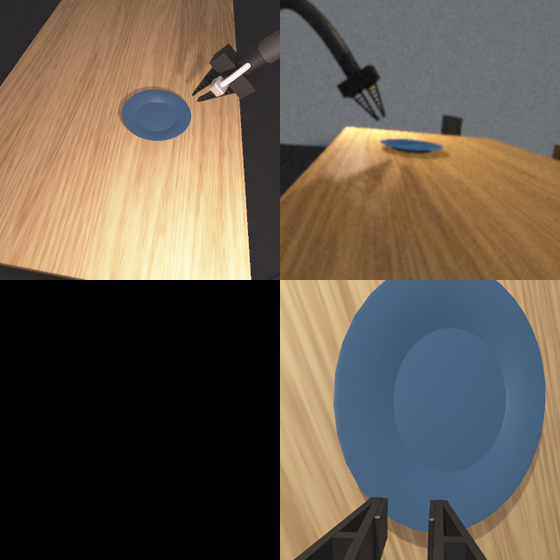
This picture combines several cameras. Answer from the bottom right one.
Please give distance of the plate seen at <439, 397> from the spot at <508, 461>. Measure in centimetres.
approx. 10.0 centimetres
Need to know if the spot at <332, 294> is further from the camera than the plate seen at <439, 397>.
nope
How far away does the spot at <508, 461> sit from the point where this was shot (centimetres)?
approx. 26.4 centimetres
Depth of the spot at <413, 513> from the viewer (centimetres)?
approx. 20.4 centimetres
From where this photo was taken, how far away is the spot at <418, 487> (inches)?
approx. 8.3 inches
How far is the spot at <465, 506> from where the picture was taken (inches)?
approx. 9.2 inches
